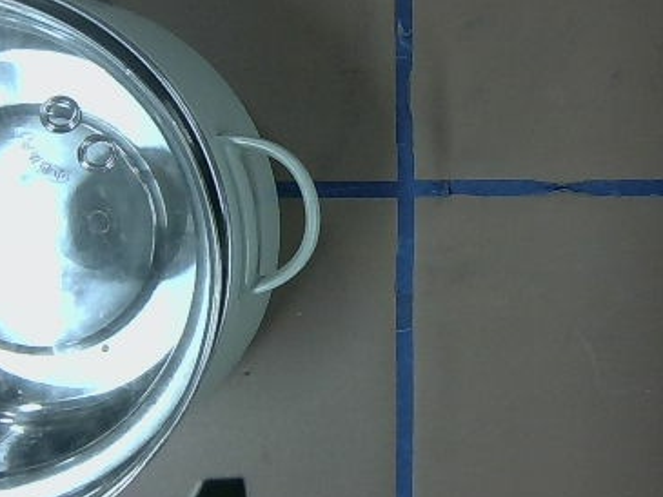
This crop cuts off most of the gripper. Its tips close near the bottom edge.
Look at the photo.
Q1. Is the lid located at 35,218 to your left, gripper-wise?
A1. yes

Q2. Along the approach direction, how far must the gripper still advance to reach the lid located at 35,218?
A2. 28.7cm

